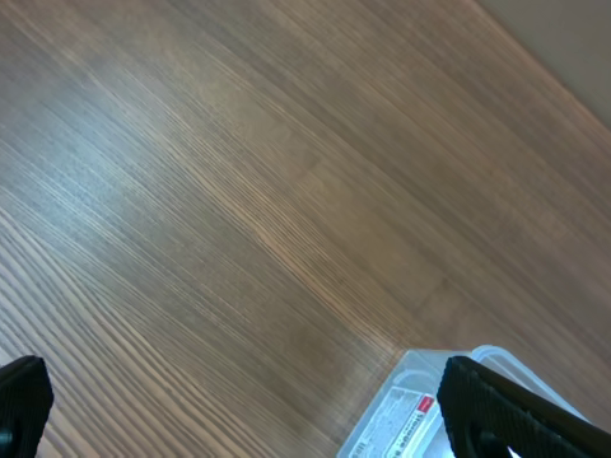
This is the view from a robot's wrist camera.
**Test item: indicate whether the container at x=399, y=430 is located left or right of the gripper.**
Right.

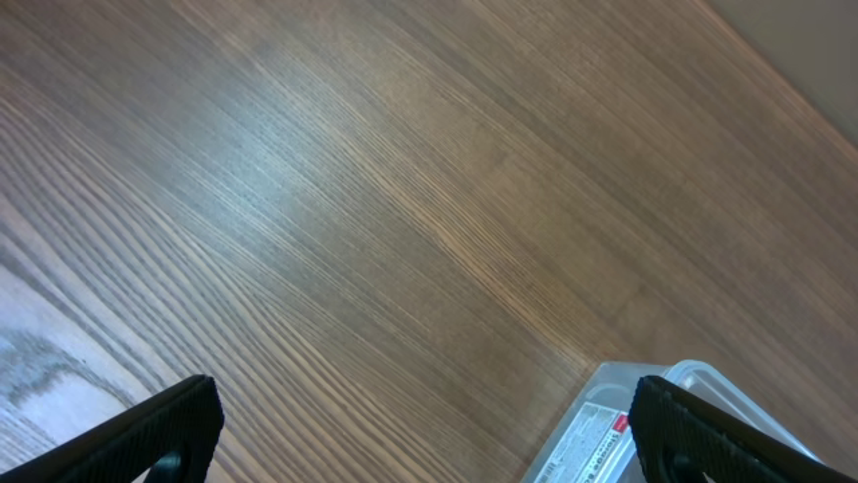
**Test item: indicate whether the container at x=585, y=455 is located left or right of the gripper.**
Right.

